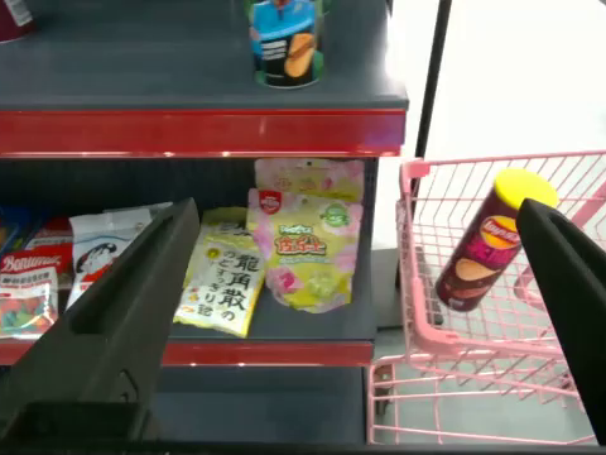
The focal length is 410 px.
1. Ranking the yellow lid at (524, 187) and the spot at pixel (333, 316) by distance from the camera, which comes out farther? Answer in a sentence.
Between the yellow lid at (524, 187) and the spot at pixel (333, 316), the object deeper in the scene is the spot at pixel (333, 316).
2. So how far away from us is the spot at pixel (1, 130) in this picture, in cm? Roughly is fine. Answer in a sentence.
The camera sees the spot at pixel (1, 130) at a depth of 37 centimeters.
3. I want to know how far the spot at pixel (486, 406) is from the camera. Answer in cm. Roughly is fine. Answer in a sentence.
Seen from the camera, the spot at pixel (486, 406) lies at a depth of 104 centimeters.
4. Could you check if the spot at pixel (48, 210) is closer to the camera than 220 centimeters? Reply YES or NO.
YES.
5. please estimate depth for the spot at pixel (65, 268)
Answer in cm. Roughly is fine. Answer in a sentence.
The depth of the spot at pixel (65, 268) is 74 centimeters.
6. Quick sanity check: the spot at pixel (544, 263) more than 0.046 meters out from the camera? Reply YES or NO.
YES.
